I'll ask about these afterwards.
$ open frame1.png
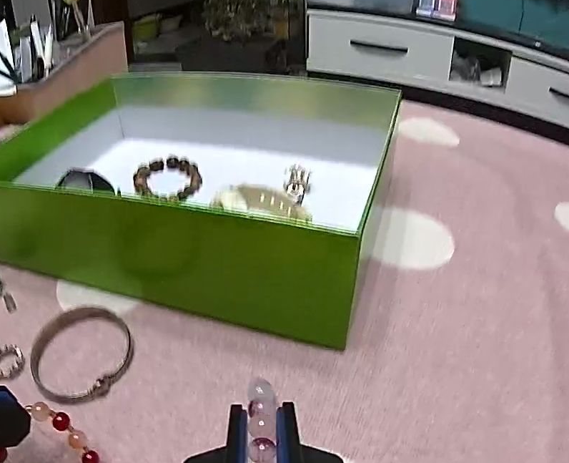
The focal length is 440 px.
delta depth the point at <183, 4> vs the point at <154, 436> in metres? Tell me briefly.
Around 3.179 meters deeper.
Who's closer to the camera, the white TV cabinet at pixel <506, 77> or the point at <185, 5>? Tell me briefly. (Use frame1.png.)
Looks like the white TV cabinet at pixel <506, 77>.
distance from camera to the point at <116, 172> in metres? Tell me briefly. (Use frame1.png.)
0.383 meters.
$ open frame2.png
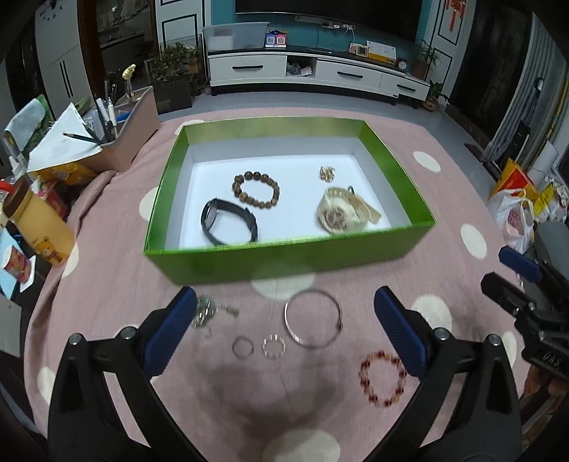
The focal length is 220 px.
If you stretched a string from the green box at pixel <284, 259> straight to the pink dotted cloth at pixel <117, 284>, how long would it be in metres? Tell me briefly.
Just about 0.206 meters.
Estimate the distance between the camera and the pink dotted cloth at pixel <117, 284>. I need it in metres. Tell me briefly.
It's about 0.200 meters away.
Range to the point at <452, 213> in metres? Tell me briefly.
0.302 meters from the camera.
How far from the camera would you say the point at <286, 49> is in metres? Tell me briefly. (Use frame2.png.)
The point at <286, 49> sits about 1.328 meters away.
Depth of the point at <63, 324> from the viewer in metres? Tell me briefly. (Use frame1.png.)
I'd say 0.233 meters.
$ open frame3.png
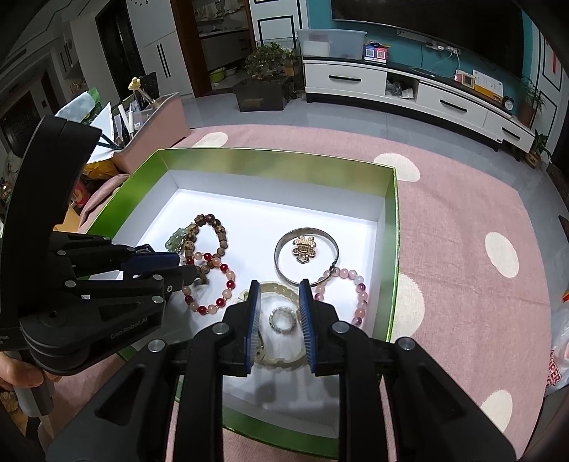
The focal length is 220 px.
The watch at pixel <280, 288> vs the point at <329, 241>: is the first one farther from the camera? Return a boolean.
False
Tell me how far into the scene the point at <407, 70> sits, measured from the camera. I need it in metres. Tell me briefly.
The depth is 1.005 meters.
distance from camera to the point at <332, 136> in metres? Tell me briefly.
Maybe 0.335 meters.
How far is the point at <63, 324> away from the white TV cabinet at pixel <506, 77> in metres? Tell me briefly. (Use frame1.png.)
They're about 1.842 meters apart.
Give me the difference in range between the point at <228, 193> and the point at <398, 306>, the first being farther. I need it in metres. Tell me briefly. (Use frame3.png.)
Around 0.099 meters, I think.
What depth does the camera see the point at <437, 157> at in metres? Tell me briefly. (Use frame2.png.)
Roughly 0.407 meters from the viewpoint.
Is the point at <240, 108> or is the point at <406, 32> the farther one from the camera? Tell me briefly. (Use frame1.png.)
Farther: the point at <406, 32>
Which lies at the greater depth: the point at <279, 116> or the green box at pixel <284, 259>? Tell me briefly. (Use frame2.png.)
The point at <279, 116> is deeper.
